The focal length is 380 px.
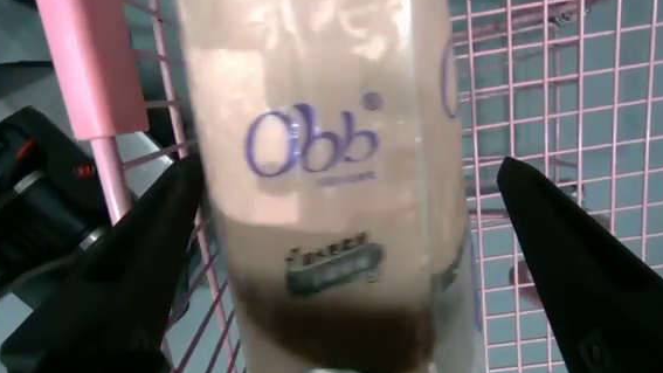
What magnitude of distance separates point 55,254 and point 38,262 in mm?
31

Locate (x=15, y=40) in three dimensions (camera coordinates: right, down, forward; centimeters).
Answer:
(-65.2, -30.3, 76.0)

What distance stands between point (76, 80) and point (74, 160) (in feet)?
2.001

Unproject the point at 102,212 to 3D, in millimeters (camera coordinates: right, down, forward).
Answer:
(-412, 47, 667)

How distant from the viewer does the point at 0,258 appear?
0.679 metres

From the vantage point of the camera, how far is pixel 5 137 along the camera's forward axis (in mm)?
643

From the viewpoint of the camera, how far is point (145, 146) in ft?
2.060

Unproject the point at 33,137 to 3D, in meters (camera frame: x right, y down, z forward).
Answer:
(-0.504, -0.083, 0.623)

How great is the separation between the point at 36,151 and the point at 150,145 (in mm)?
205

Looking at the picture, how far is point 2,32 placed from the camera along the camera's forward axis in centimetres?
75.4

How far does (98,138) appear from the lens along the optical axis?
128 mm

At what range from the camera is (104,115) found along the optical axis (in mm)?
128

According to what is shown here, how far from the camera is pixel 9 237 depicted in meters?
0.677

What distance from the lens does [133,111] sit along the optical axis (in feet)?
0.474

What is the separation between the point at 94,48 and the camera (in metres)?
0.124
